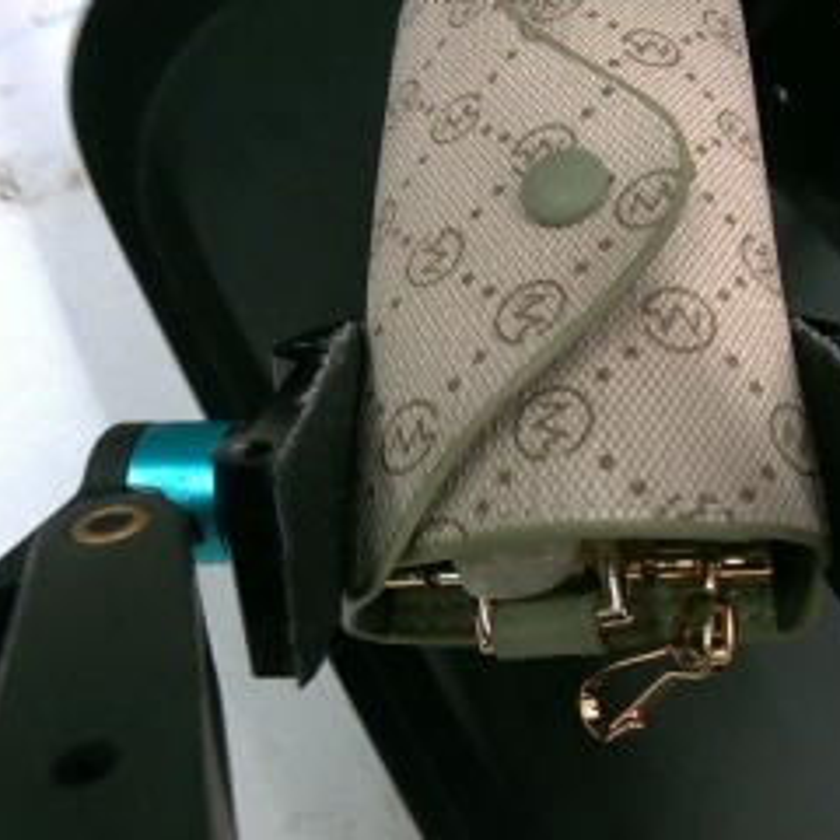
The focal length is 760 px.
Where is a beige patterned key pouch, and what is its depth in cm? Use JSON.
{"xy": [589, 481], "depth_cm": 8.4}
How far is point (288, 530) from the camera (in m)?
0.076
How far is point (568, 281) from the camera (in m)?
0.092
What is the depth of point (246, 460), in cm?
7.4
